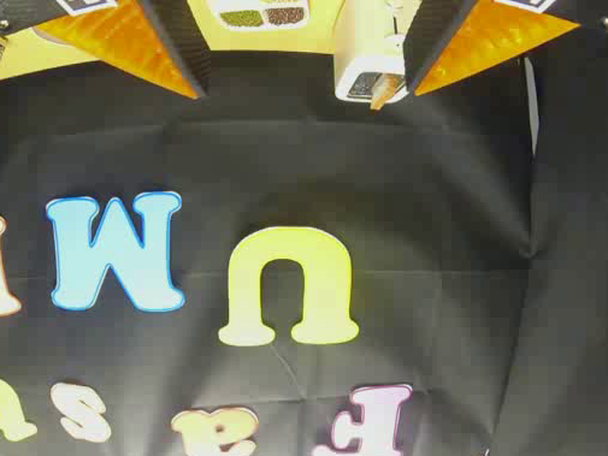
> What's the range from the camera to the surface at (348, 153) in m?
0.797 metres or so.
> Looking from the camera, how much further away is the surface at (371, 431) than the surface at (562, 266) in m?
Around 0.157 metres deeper.
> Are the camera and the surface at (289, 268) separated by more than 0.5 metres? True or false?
True.
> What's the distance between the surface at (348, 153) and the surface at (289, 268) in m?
Just about 0.301 metres.
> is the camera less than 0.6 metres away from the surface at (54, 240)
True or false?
False.
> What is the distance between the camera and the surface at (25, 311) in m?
0.788 metres.
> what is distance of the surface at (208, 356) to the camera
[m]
Looks like 0.839 metres.
